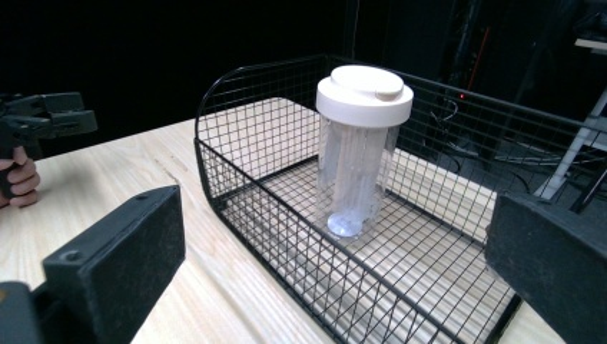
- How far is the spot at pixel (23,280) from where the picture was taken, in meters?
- 0.300 m or so.
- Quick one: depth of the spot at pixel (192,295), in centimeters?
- 29.3 cm.
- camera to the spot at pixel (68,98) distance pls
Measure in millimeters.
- It's roughly 418 mm from the lens.
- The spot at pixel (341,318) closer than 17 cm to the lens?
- No
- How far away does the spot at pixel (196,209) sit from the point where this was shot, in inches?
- It's about 15.6 in away.
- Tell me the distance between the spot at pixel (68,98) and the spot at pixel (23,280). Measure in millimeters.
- That's roughly 241 mm.
